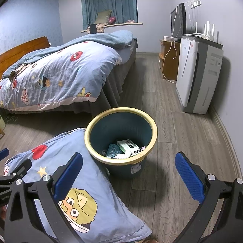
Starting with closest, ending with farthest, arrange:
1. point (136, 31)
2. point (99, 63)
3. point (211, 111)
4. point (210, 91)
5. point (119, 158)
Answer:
1. point (99, 63)
2. point (119, 158)
3. point (210, 91)
4. point (211, 111)
5. point (136, 31)

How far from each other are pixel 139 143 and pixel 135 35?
285.8 cm

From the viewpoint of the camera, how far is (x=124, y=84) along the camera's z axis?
50.43 inches

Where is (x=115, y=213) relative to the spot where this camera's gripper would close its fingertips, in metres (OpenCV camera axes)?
(-0.028, 0.205, 0.102)

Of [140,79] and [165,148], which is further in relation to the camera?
[140,79]

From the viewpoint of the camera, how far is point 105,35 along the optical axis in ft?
1.968

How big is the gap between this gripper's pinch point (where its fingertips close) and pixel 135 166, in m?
0.301

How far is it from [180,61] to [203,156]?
0.790 m

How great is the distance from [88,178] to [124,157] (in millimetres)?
206

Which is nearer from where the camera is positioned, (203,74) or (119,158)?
(119,158)

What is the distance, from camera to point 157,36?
7.073 feet

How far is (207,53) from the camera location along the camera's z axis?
0.477 metres

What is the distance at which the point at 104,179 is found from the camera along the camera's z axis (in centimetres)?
32.6

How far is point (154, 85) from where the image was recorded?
1205 millimetres

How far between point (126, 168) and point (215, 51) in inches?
33.30

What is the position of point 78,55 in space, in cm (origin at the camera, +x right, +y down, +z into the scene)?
(-23.0, -34.2, 50.1)

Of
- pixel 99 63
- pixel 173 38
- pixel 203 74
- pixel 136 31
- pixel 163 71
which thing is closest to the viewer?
pixel 99 63

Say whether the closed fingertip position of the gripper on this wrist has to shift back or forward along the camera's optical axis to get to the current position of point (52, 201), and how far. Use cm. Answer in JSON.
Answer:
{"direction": "back", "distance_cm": 8.3}

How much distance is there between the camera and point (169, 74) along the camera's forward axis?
49.23 inches

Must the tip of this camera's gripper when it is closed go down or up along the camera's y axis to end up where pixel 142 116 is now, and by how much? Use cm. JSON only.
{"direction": "up", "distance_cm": 5.8}

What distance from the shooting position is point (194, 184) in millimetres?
64

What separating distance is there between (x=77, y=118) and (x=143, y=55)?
2325mm

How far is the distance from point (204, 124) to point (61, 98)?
98.2 cm

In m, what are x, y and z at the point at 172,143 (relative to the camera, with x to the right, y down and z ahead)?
(0.308, 0.133, 0.644)

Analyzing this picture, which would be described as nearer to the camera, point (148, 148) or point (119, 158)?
point (148, 148)

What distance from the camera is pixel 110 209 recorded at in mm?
238

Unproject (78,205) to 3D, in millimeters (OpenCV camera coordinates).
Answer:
(-130, 241, 248)
